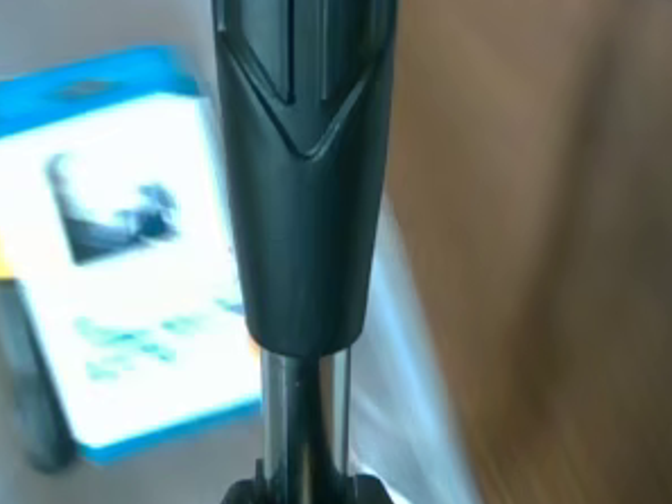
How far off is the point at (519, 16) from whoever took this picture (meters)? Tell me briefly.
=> From where the picture was taken, the point at (519, 16) is about 0.331 meters away.
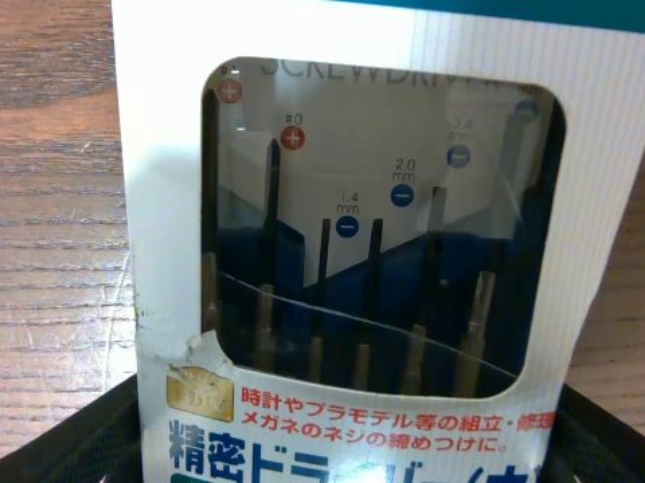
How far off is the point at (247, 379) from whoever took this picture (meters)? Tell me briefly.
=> From where the picture was taken, the point at (247, 379) is about 0.069 meters away.
